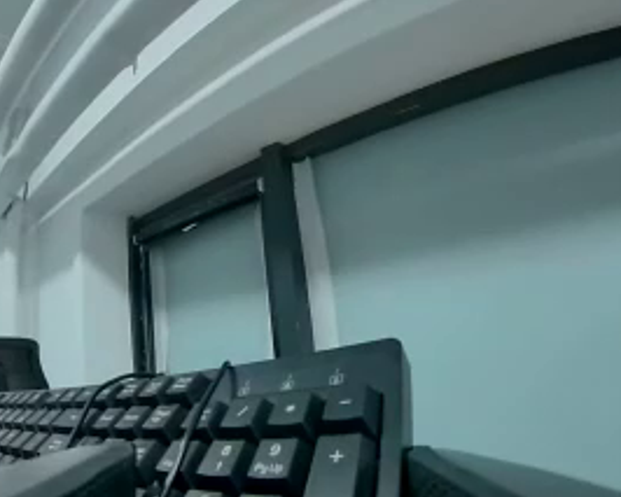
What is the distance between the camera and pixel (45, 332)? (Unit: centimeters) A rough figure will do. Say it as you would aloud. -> one hundred sixty centimetres
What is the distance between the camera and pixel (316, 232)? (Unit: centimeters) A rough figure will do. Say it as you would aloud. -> one hundred seventeen centimetres
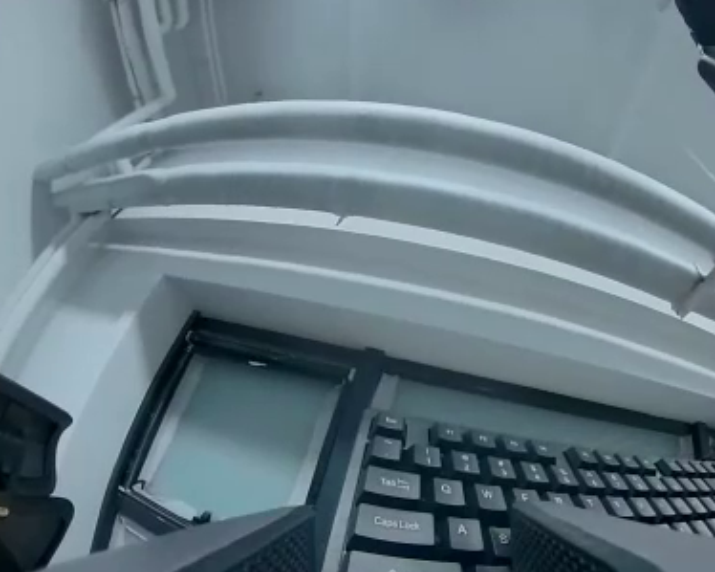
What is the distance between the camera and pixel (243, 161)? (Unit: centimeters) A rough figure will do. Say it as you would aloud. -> one hundred two centimetres
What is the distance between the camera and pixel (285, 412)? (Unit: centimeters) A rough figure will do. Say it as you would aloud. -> one hundred nine centimetres
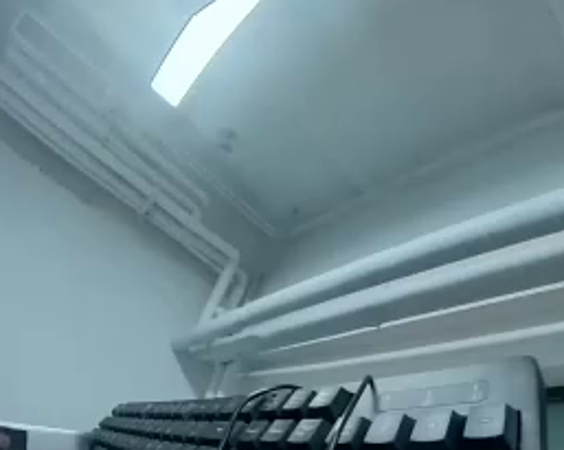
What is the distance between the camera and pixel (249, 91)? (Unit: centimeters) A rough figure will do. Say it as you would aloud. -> two hundred twenty centimetres
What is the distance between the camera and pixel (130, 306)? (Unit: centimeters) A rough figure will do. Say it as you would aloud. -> two hundred fifty-nine centimetres
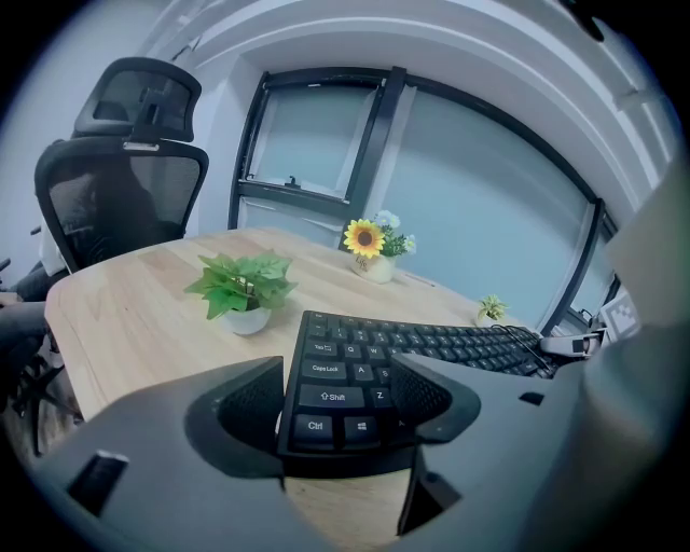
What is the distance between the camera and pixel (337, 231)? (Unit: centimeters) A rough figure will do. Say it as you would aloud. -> ninety-seven centimetres
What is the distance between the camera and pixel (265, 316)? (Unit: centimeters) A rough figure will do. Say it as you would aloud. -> eighteen centimetres
